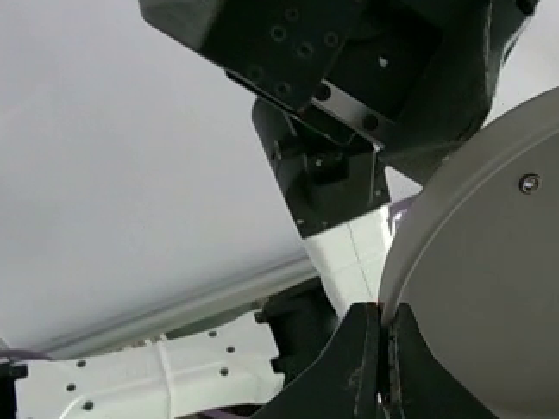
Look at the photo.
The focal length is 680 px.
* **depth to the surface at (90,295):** 88.3 centimeters
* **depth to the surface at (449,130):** 18.2 centimeters
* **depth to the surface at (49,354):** 91.7 centimeters
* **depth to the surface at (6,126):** 71.6 centimeters
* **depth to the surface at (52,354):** 91.7 centimeters
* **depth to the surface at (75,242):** 82.4 centimeters
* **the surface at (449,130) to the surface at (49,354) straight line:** 83.9 centimeters
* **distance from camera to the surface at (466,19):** 22.0 centimeters
